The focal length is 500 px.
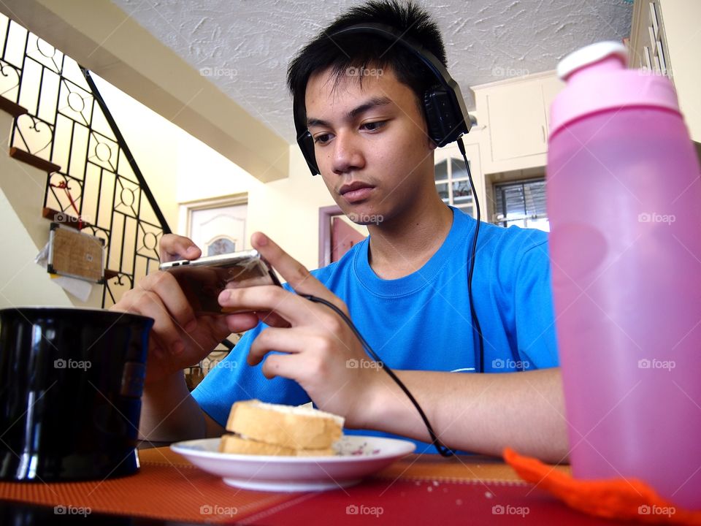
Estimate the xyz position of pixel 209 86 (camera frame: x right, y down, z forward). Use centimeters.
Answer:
(-96, -120, 340)

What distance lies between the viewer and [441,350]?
2.83 ft

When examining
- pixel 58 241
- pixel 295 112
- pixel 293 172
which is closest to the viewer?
pixel 295 112

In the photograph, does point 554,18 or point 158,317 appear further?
point 554,18

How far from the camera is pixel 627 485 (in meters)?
0.24

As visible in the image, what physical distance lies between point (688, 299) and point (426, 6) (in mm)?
2829

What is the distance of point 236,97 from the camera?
360 cm

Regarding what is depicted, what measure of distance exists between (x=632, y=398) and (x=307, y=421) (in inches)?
8.8

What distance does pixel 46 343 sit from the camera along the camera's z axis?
377 millimetres

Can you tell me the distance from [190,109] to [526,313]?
9.92ft

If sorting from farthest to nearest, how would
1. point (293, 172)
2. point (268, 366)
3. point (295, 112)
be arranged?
point (293, 172) → point (295, 112) → point (268, 366)

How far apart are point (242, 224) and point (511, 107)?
2547 mm

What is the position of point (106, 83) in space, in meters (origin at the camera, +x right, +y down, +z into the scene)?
(-2.17, -1.59, 4.44)

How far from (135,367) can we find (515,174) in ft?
10.7

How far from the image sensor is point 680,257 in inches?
10.1

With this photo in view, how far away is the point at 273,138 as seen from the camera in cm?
410

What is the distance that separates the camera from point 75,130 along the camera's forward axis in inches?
150

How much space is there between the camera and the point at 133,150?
4586mm

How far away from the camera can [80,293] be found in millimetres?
2840

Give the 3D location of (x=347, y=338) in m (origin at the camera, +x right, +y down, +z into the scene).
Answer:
(0.00, 0.08, 0.51)

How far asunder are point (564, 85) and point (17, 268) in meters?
2.92

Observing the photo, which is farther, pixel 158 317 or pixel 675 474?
pixel 158 317

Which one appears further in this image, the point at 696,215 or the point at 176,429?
the point at 176,429
